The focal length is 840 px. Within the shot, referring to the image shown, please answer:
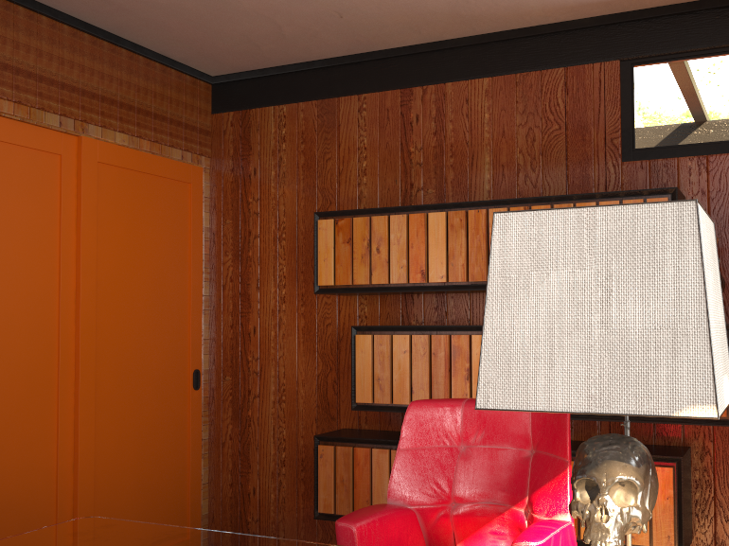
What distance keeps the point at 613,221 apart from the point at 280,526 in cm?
362

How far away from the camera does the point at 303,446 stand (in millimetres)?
4316

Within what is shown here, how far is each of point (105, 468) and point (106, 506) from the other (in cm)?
17

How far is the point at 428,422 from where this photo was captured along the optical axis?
278cm

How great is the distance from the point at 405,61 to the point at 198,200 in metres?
1.35

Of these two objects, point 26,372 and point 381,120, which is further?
point 381,120

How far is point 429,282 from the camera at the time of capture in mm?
3700

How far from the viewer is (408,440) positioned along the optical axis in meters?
2.74

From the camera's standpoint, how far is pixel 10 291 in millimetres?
3538

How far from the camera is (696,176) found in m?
3.51

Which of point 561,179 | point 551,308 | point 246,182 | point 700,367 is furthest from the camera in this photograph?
point 246,182

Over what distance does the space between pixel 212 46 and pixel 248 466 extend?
7.09 feet

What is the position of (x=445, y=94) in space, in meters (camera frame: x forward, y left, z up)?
(4.06, -0.39, 0.86)

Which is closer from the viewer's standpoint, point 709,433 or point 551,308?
point 551,308

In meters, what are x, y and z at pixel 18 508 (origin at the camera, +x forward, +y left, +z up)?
(3.53, 1.43, -0.98)

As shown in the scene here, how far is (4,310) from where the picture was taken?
11.5ft

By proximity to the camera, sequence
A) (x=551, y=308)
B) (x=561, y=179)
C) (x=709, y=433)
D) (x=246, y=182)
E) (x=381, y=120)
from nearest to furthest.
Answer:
(x=551, y=308)
(x=709, y=433)
(x=561, y=179)
(x=381, y=120)
(x=246, y=182)

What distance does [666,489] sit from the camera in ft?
10.5

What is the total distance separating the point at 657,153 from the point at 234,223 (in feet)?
7.28

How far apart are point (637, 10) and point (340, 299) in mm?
1938

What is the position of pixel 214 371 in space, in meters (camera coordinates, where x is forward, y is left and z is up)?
(4.59, 0.81, -0.54)

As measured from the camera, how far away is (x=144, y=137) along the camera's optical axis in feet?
13.8
